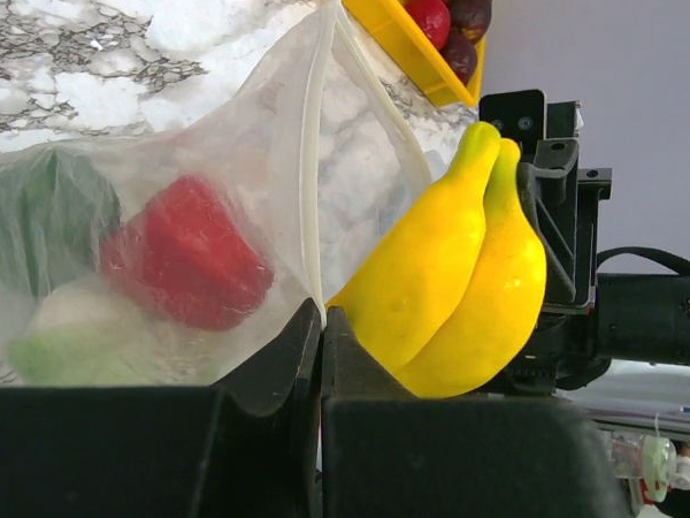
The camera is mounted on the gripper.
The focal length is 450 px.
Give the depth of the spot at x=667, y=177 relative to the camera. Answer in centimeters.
It's 69.7cm away.
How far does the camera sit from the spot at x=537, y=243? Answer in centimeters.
Depth: 15.2cm.
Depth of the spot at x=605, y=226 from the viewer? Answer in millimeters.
Close to 771mm.
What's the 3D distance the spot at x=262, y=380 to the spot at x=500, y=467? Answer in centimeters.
I'd say 5.9cm.
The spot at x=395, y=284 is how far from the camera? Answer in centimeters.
14.3cm from the camera.
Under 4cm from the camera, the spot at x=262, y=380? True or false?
False.
